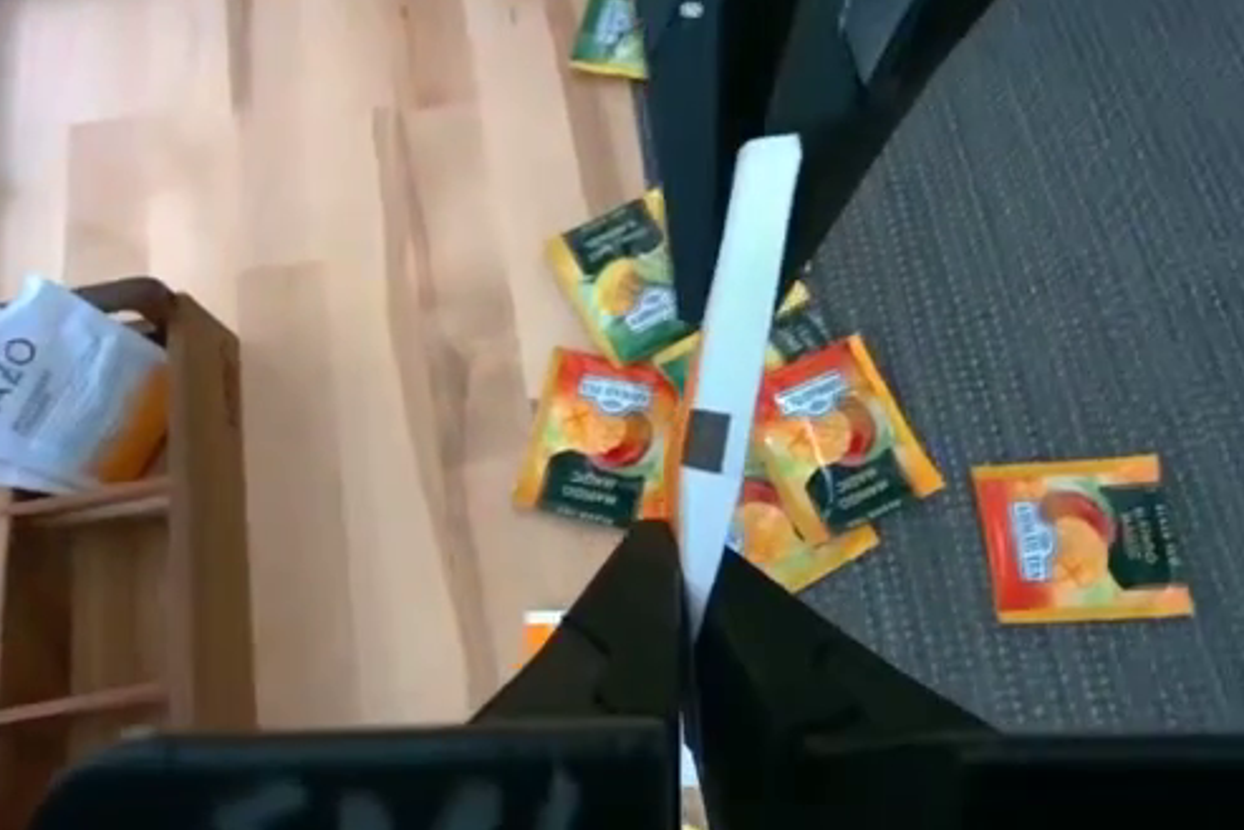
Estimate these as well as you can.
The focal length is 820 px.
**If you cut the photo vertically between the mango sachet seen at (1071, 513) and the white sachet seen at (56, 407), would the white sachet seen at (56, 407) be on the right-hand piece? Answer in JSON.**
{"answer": "no"}

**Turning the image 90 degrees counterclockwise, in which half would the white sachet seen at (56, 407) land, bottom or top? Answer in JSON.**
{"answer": "bottom"}

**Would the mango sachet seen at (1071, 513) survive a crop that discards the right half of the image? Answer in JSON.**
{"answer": "no"}

